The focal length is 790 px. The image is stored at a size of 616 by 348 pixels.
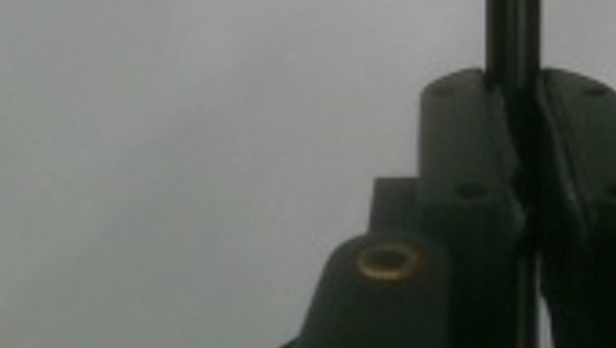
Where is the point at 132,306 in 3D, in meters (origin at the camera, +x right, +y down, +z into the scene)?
(-0.033, 0.025, 0.162)

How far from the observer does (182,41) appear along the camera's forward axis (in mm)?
181

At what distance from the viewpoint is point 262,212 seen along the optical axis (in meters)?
0.167

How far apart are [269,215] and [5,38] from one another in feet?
0.234

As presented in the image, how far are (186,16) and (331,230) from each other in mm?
60

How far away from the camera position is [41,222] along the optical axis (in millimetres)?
168

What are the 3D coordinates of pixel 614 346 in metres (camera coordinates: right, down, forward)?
(0.030, 0.017, 0.075)

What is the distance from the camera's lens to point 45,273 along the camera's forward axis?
0.165 metres

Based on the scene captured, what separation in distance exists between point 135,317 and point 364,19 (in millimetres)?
80

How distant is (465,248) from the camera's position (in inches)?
2.87

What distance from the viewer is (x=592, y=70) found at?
176mm

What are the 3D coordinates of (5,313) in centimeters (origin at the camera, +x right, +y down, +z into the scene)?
(-5.6, 2.6, 16.3)

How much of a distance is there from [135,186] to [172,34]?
3.6cm

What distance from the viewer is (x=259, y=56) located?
0.587ft

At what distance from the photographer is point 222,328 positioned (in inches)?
6.30

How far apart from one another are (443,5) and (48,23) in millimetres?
89

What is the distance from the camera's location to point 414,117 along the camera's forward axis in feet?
0.568
